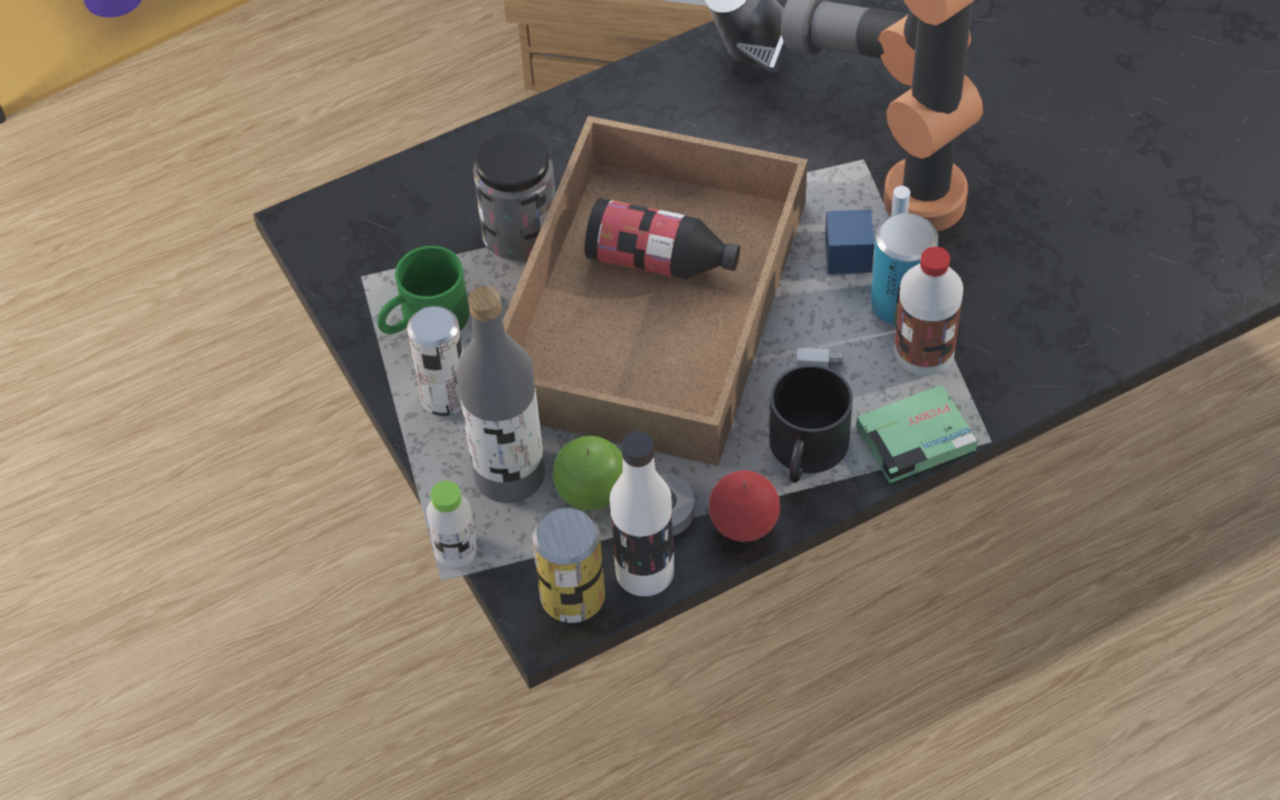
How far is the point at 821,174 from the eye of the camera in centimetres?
259.6

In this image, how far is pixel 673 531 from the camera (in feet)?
7.57

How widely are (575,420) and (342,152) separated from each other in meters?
1.33

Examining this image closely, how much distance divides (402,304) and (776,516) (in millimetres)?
490

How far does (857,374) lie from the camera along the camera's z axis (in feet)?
7.96

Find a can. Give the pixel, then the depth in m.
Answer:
(436, 359), 2.322 m

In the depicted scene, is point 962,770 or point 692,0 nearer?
point 962,770

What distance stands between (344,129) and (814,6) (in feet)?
4.07

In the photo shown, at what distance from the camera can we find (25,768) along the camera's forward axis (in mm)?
2949

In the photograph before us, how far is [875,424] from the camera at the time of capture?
2.36 metres

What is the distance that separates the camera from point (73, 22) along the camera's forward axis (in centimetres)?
374.4

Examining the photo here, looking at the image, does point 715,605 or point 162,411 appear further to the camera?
point 162,411

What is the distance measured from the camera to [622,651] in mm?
3023

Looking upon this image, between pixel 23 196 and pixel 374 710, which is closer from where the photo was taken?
pixel 374 710

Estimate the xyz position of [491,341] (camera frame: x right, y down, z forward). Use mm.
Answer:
(-144, -57, 2151)

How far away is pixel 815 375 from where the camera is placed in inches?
92.48

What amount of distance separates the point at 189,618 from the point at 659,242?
1011mm

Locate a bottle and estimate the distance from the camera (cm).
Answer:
[641, 520], 215.9 cm

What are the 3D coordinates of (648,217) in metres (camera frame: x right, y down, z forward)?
(0.009, -0.203, 2.471)
